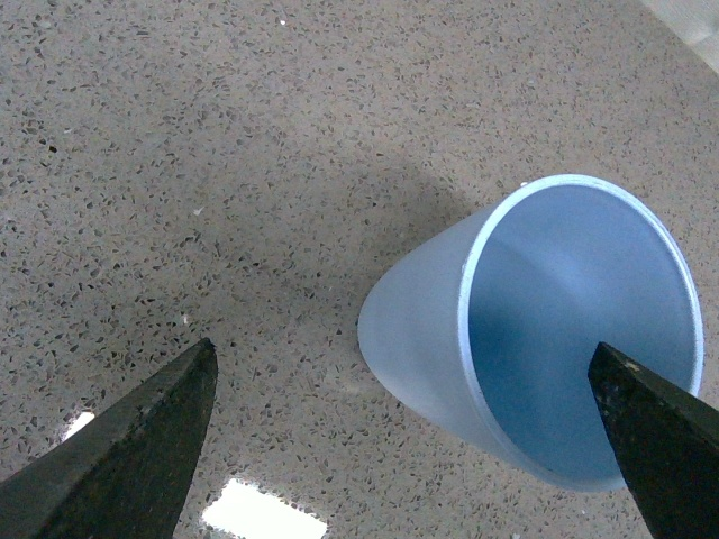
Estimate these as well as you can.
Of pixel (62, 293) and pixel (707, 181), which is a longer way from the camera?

Pixel (707, 181).

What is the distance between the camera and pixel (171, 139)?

Roughly 18.2 centimeters.

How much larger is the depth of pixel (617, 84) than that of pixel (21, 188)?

Roughly 12.7 centimeters.

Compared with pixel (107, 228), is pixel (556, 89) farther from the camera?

Yes.

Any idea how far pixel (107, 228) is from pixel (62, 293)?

Roughly 2.8 centimeters.

